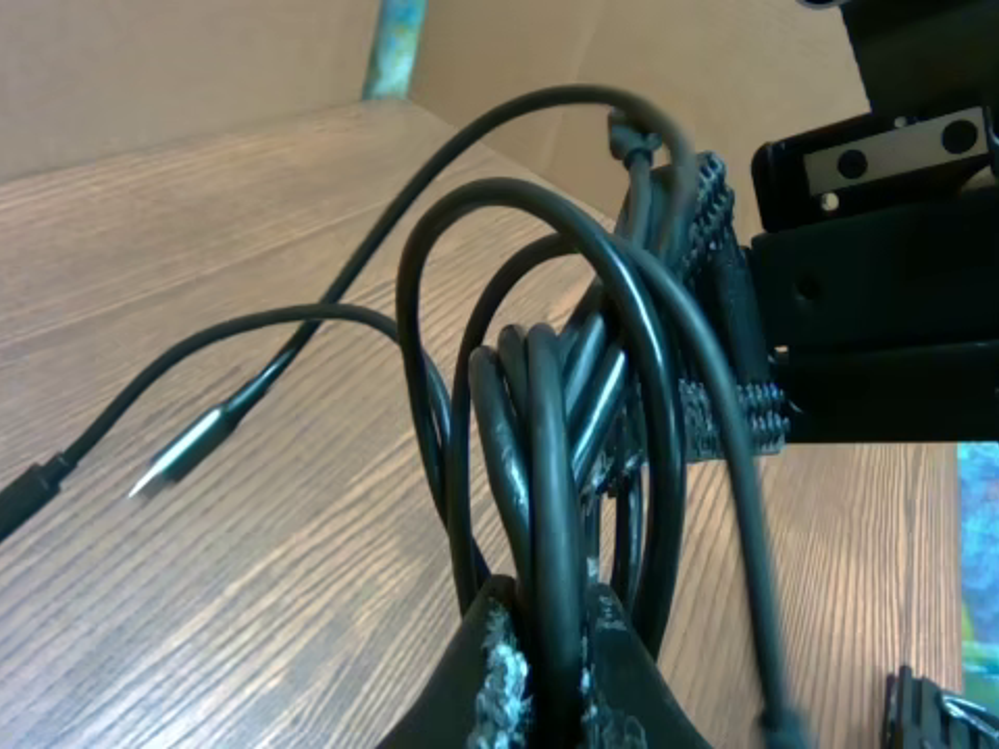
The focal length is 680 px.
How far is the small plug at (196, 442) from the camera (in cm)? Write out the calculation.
True size ~ 7.0 cm
Opposite edges: (137, 494), (230, 414)
Size in pixels = sqrt((230 - 137)**2 + (494 - 414)**2) = 123 px
Distance = focal length * true size / size in pixels = 680 * 7.0 / 123 = 38.7 cm
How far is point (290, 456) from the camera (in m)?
0.425
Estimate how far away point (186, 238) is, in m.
0.538
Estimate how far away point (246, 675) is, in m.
0.326
